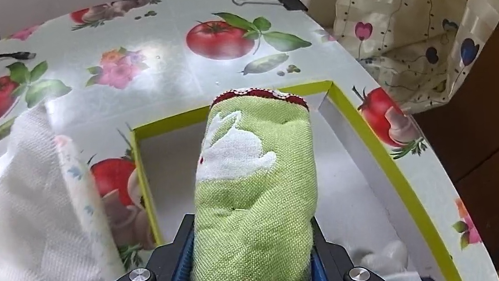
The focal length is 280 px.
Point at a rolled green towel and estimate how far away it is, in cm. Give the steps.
Position in the image: (255, 204)
Opposite edges: (195, 210), (314, 213)
Apparent size = √((314 − 195)² + (213 − 210)²) = 119 px
True size ≈ 4.5 cm
Depth = focal length × true size ÷ apparent size = 280 × 4.5 ÷ 119 = 10.6 cm
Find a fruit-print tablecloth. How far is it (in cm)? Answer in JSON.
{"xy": [167, 50], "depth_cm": 24.3}
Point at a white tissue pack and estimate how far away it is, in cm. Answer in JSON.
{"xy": [36, 204], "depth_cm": 8.1}
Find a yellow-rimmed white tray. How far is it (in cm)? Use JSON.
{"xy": [385, 153], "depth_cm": 17.2}
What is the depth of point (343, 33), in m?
0.488
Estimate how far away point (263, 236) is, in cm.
8.8
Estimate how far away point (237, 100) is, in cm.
13.2
